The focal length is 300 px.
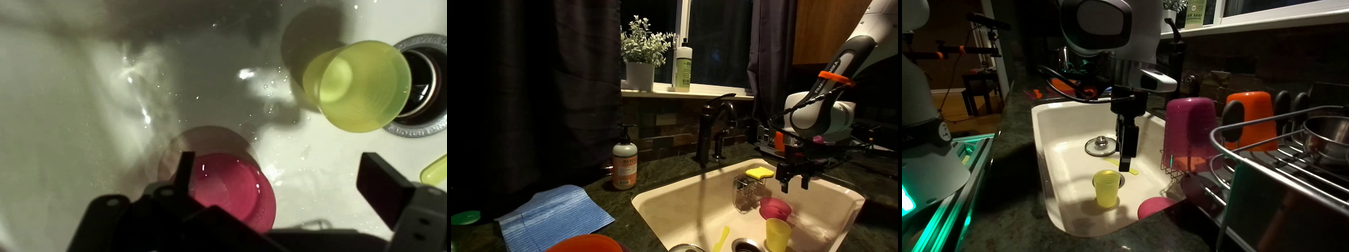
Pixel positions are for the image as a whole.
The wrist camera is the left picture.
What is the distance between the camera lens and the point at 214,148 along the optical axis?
0.348m

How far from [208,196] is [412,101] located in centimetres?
24.8

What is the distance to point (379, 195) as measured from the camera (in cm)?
13.9

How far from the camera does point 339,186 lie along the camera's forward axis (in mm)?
356

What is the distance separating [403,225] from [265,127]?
254 millimetres

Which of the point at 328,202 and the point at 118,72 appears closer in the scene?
the point at 118,72

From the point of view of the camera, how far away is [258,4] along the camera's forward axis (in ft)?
1.017

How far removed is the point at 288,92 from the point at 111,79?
19.4 cm

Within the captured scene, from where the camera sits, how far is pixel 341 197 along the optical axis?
14.13 inches

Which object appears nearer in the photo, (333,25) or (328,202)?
(333,25)

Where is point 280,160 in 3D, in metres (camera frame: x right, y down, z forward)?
(0.066, 0.041, 0.351)

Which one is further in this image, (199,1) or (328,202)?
(328,202)

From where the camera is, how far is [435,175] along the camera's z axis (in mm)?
347

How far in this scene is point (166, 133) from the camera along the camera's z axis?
1.130 feet

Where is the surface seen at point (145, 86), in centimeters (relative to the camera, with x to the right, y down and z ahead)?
(-8.5, -4.4, 33.2)

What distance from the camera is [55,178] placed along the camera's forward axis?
0.244 meters

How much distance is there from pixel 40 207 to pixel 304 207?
27.5 cm

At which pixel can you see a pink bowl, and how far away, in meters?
[229, 187], 0.334 meters
